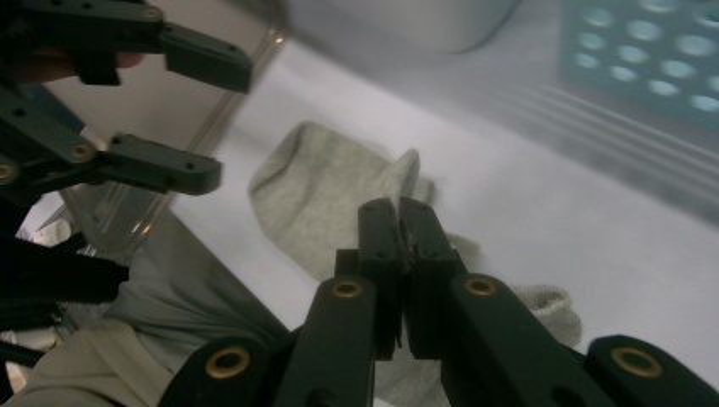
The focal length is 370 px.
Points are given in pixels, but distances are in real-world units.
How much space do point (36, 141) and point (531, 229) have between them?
19.8 centimetres

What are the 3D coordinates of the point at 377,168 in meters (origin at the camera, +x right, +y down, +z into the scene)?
(0.010, -0.019, 0.205)

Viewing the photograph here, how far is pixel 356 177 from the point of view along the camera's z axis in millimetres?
210

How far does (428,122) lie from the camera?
7.86 inches

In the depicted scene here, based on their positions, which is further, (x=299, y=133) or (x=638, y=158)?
(x=299, y=133)

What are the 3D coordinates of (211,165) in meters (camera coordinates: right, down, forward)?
(-0.058, -0.015, 0.145)

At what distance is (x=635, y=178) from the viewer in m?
0.16

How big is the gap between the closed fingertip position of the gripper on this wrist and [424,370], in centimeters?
9.6

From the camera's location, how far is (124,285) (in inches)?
14.79

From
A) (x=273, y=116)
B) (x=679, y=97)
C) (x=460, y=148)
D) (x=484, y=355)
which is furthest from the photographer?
(x=273, y=116)

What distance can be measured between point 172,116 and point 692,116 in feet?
1.00

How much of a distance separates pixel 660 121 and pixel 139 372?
390mm

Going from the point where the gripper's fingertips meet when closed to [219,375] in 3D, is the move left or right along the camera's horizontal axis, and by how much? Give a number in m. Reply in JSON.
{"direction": "left", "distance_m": 0.028}

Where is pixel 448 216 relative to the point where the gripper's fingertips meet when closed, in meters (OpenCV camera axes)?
(0.036, 0.000, 0.074)

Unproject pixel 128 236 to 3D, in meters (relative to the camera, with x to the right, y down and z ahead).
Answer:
(-0.172, 0.025, 0.273)

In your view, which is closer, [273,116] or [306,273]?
[306,273]

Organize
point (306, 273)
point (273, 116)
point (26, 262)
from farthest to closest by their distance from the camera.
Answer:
point (26, 262)
point (273, 116)
point (306, 273)

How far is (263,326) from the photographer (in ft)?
1.07

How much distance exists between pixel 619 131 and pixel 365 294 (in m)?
0.16

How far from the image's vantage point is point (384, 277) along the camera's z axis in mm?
77

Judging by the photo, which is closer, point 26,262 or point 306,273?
point 306,273

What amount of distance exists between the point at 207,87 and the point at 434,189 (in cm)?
18.4

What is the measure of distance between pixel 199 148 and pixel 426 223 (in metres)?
0.22

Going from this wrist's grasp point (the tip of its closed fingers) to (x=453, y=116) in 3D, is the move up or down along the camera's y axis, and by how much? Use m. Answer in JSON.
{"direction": "up", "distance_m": 0.053}

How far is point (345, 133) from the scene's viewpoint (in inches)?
8.64

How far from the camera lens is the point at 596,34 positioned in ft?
0.44

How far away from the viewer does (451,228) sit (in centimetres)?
18.5
